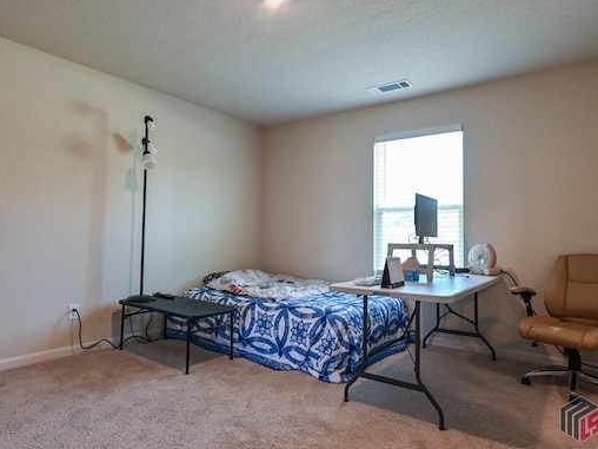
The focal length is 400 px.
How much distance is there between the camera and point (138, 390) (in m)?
2.63

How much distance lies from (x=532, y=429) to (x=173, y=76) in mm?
3718

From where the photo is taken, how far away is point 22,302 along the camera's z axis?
3.03m

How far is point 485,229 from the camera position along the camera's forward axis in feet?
12.3

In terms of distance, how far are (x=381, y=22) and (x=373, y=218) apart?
212 centimetres

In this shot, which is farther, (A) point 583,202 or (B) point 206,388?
(A) point 583,202

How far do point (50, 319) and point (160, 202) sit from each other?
4.77 ft

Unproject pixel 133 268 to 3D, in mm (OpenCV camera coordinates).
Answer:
(-1595, 419, 3803)

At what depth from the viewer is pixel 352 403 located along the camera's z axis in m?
2.51

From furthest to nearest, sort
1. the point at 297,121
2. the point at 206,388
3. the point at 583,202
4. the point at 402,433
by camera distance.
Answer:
the point at 297,121
the point at 583,202
the point at 206,388
the point at 402,433

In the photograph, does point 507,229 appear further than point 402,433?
Yes

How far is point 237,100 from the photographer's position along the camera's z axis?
4299 millimetres

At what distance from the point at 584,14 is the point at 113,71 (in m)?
3.61

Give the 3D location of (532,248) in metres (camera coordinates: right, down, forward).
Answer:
(1.99, 0.20, 3.54)

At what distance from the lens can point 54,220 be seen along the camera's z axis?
3.22m

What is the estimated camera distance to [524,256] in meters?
3.57

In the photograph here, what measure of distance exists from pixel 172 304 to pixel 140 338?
75 centimetres

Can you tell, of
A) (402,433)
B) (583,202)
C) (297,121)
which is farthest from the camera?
(297,121)

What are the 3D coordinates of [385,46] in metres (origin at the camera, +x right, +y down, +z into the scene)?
(0.65, -1.35, 3.08)

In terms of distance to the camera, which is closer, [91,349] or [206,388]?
[206,388]

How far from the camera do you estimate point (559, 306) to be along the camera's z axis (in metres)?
3.16

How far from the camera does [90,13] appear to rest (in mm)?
2599

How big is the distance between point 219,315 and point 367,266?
182 cm
